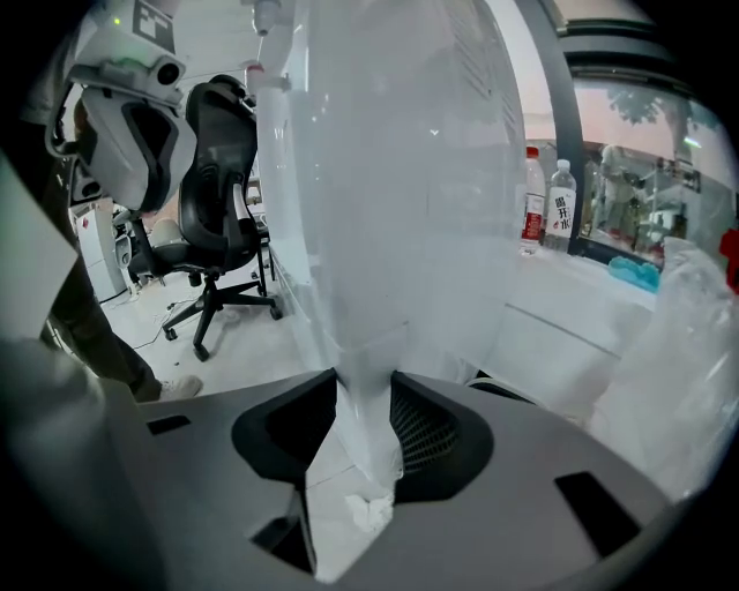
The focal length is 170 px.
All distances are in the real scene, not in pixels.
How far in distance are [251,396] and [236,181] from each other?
2.929ft

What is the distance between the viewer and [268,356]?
57.9 centimetres

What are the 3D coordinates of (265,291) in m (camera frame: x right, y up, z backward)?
(-0.661, -0.015, -1.027)

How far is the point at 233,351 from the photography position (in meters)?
0.590

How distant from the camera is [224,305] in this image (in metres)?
0.935

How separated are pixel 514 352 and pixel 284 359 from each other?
2.212ft

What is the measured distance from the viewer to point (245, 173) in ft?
2.006

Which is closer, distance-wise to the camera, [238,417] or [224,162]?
[238,417]

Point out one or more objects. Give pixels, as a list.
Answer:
- white ledge [602,318]

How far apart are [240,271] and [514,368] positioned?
1973 mm

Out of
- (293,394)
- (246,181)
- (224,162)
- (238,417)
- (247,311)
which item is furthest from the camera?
(247,311)

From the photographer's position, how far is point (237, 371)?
0.505 metres

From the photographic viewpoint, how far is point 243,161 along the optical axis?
22.68 inches

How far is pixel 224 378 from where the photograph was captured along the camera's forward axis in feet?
1.550

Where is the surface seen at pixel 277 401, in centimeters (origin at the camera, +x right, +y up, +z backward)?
(-3.9, -4.9, -6.4)

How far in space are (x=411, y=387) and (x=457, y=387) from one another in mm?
25

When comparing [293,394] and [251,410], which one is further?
[293,394]

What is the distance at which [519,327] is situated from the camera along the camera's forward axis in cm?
27.9
